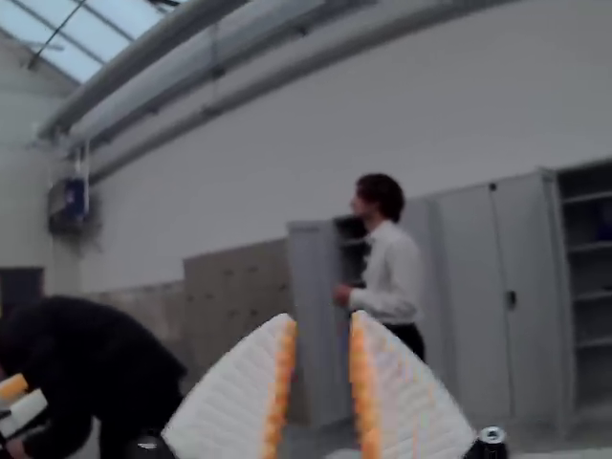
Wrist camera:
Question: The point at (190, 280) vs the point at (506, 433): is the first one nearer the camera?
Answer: No.

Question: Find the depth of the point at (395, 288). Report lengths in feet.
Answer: 7.5

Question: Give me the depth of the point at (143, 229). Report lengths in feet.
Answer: 21.3

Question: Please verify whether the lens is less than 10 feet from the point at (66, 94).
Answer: No.

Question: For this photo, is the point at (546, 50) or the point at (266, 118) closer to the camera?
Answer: point at (546, 50)

